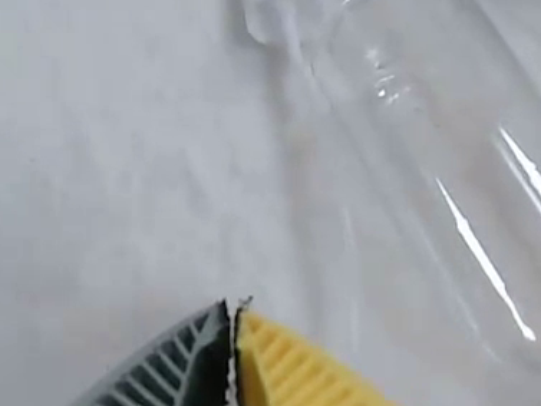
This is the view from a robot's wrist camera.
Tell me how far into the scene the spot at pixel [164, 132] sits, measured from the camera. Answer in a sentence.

The range from the camera to the spot at pixel [164, 132] is 19.8 centimeters.

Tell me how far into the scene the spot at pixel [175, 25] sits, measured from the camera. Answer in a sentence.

The range from the camera to the spot at pixel [175, 25] is 21.2 centimeters.

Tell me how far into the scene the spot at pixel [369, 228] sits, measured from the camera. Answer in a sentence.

The range from the camera to the spot at pixel [369, 228] is 16.7 centimeters.

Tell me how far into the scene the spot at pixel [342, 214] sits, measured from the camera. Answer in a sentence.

The range from the camera to the spot at pixel [342, 214] is 17.0 centimeters.

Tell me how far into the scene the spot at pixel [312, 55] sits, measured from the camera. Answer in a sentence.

The range from the camera to the spot at pixel [312, 55] is 19.1 centimeters.

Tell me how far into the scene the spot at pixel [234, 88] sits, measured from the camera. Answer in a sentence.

The range from the camera to the spot at pixel [234, 88] is 19.6 centimeters.

